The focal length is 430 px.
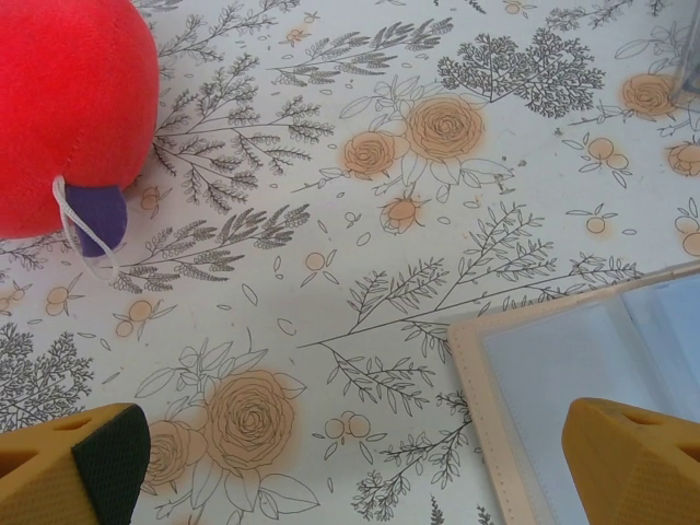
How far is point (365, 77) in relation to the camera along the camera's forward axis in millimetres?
244

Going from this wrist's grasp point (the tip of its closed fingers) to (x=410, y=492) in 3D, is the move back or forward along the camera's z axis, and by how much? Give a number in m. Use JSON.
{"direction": "forward", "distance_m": 0.078}

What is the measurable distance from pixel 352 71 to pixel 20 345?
227mm

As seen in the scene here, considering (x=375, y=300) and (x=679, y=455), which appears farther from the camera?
(x=375, y=300)

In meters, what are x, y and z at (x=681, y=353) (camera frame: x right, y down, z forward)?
(0.138, 0.037, 0.175)

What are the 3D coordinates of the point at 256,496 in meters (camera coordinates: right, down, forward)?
(-0.037, 0.097, 0.178)

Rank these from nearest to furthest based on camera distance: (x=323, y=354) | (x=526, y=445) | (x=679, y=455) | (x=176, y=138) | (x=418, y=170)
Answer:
(x=679, y=455), (x=526, y=445), (x=323, y=354), (x=418, y=170), (x=176, y=138)

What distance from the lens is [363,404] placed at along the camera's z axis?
0.185 metres

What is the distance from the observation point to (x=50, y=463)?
6.7 cm

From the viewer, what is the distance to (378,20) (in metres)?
0.257

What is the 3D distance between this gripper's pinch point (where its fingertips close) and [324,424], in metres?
0.098

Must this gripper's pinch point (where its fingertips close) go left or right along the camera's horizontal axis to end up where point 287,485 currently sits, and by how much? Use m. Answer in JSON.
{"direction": "left", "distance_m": 0.026}

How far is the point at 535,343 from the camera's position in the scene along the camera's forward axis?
0.183 meters

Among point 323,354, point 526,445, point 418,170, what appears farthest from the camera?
point 418,170

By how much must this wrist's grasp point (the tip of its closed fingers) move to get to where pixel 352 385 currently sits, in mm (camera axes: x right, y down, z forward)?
(1, 19, 95)

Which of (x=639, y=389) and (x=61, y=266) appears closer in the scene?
(x=639, y=389)

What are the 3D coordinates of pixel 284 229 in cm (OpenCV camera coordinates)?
(-3.0, -1.7, 21.8)

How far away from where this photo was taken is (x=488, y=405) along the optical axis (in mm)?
173

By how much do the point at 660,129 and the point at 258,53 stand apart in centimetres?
22.3

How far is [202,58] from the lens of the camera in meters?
0.263

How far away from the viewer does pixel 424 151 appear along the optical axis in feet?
0.733

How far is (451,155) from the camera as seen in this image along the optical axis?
22.1cm

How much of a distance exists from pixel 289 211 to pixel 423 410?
115mm

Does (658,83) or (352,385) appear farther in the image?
(658,83)

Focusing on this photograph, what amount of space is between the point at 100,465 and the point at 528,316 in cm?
16.7

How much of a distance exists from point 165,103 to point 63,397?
16.9 cm
